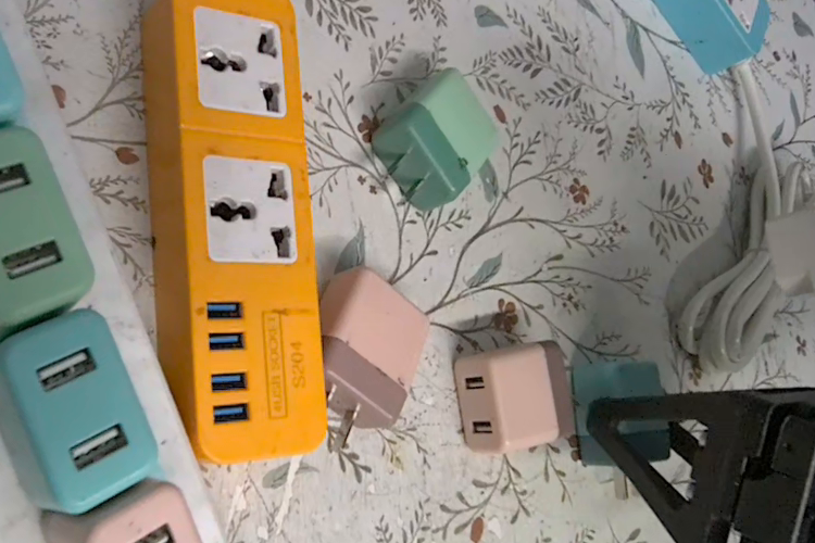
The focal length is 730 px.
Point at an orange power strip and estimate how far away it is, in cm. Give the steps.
Pixel: (241, 356)
Edges: (152, 220), (309, 207)
Span in pixels = √((309 − 152)² + (220 − 207)²) = 158 px
Real span ≈ 5.5 cm
Depth = focal length × real span ÷ span in pixels = 730 × 5.5 ÷ 158 = 25.4 cm
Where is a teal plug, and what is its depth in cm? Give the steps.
Pixel: (437, 139)
Edges: (398, 182), (480, 101)
Span in pixels = √((480 − 398)² + (182 − 101)²) = 115 px
Real span ≈ 5.0 cm
Depth = focal length × real span ÷ span in pixels = 730 × 5.0 ÷ 115 = 31.7 cm
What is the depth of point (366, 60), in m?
0.33
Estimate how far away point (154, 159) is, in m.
0.26
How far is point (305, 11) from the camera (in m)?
0.31
